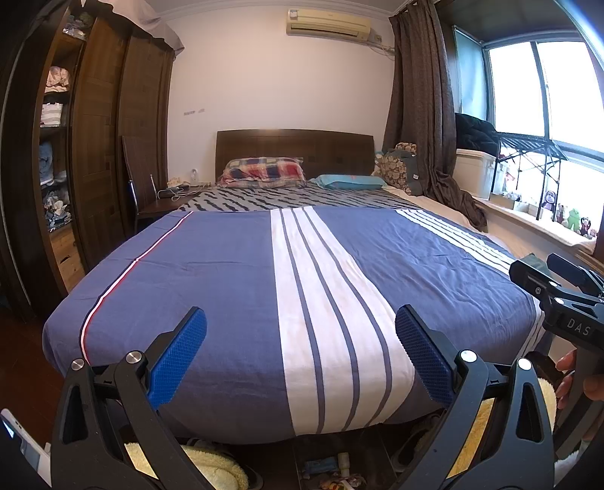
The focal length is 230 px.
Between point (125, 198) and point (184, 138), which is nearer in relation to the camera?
point (125, 198)

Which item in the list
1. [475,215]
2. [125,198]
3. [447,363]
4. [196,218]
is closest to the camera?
[447,363]

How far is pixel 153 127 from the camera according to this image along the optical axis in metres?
1.608

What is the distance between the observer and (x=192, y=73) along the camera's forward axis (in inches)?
64.58

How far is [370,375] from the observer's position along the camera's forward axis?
0.294 m

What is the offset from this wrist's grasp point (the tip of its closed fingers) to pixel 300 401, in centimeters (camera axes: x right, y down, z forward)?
(-0.2, 19.6, 15.0)

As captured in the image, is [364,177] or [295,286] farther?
[364,177]

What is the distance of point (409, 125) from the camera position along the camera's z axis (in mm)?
1774

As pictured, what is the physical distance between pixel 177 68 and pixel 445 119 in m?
2.463

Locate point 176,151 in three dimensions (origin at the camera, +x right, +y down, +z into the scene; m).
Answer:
(-1.235, -0.896, 1.914)

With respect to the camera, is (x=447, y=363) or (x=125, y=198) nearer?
(x=447, y=363)

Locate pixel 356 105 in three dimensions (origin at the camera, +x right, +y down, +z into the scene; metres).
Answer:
(0.534, -1.343, 1.946)

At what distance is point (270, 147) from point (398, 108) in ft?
4.302

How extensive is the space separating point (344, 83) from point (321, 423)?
245.0 cm

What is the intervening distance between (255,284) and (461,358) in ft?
1.454

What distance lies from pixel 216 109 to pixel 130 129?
85.5 cm

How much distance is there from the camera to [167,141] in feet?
6.121

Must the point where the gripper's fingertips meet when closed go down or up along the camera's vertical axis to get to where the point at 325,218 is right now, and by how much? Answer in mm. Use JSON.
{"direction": "up", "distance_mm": 134}

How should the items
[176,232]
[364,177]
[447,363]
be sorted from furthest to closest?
1. [364,177]
2. [176,232]
3. [447,363]

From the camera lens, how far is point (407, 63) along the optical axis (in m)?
1.505

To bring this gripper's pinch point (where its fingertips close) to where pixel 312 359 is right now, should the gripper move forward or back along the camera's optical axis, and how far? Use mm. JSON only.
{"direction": "forward", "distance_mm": 171}

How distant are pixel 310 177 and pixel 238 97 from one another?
1.060m

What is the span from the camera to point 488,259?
0.596 metres

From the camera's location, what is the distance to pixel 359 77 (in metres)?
1.833

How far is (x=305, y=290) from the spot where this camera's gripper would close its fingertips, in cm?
33.9

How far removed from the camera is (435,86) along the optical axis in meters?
1.200

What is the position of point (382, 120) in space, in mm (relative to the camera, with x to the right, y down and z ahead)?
(815, -1244, 2016)
